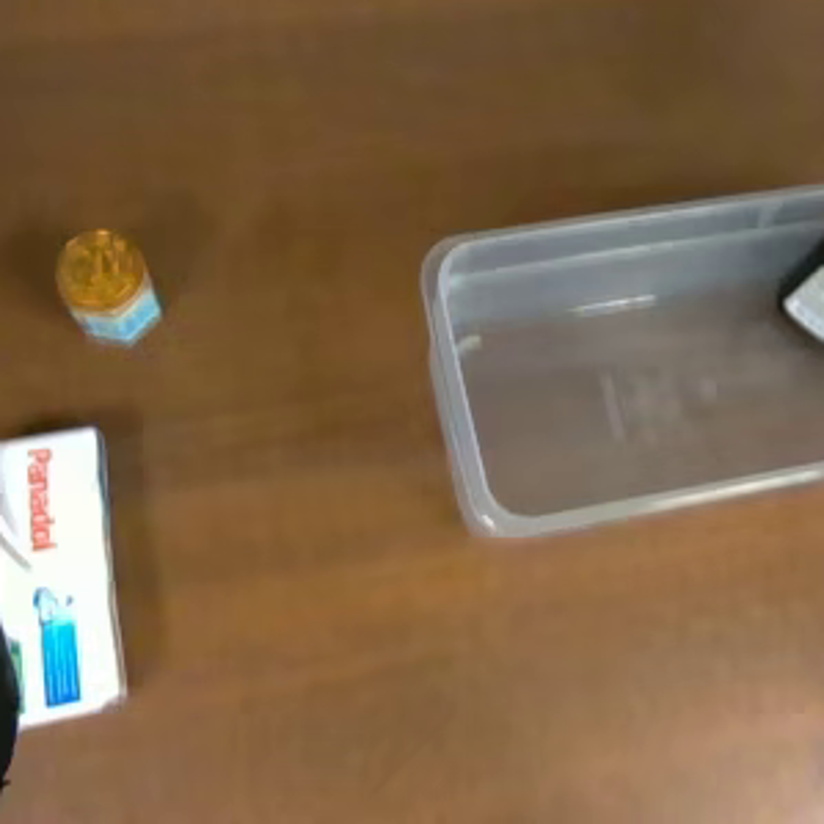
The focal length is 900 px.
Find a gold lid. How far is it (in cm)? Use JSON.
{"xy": [100, 274], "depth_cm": 41.9}
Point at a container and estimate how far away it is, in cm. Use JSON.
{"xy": [637, 392], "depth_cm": 48.6}
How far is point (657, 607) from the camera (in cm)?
44.6
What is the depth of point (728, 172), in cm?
54.5
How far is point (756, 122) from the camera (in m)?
0.562
